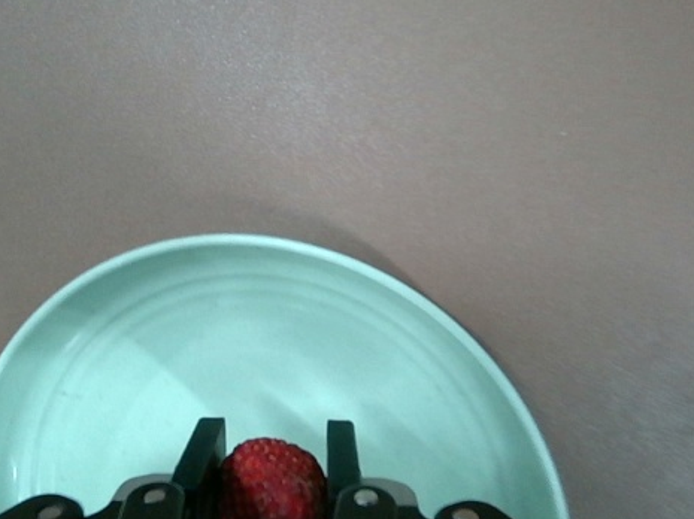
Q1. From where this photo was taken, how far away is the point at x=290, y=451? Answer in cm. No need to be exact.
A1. 15 centimetres.

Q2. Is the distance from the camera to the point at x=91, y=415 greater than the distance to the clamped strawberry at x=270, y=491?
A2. Yes.

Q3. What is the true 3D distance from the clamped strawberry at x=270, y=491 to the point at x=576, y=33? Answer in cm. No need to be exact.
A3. 16 centimetres.

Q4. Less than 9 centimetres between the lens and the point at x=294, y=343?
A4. No.

